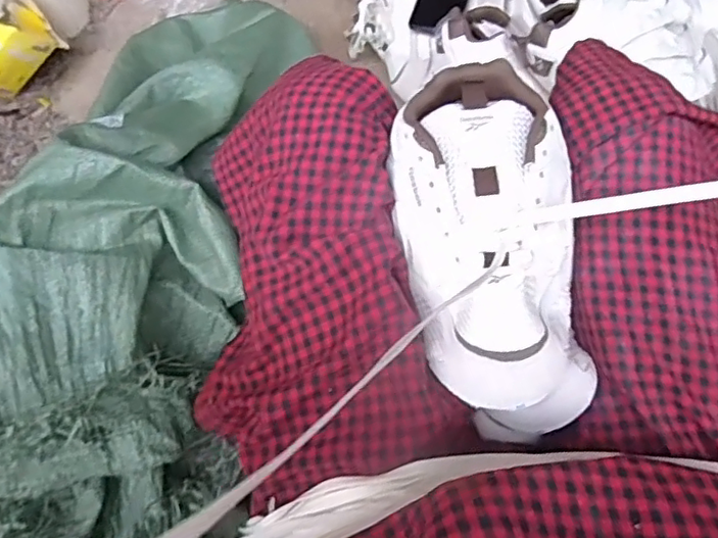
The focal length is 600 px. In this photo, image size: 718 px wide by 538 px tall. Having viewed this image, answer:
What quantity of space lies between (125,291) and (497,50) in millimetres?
483

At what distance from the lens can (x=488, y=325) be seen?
0.360 m

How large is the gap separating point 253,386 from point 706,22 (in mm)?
737

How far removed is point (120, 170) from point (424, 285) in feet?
0.967

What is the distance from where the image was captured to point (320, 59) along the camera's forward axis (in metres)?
0.475

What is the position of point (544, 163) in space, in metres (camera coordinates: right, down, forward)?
(0.118, -0.067, 0.365)

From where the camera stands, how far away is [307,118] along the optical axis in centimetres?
40.5

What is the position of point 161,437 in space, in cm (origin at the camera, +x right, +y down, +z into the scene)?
(-13.9, 11.7, 46.2)

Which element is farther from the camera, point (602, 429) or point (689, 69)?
point (689, 69)

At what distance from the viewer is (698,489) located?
30.8 cm

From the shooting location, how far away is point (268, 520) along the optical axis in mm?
406

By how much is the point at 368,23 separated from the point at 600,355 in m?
0.647

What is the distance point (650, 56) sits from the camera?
63.4 centimetres

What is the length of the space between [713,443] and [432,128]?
255mm

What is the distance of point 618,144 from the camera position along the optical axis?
0.382 meters

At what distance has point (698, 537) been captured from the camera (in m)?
0.289

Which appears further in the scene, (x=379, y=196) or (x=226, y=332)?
(x=226, y=332)

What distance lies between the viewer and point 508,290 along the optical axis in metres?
0.361

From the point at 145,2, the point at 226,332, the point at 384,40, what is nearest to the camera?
the point at 226,332

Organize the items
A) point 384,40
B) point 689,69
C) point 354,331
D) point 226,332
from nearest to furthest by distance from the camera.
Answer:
1. point 354,331
2. point 226,332
3. point 689,69
4. point 384,40

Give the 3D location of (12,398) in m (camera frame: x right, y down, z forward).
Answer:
(-0.244, 0.088, 0.463)

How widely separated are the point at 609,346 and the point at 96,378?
370mm

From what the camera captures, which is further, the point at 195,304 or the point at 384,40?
the point at 384,40
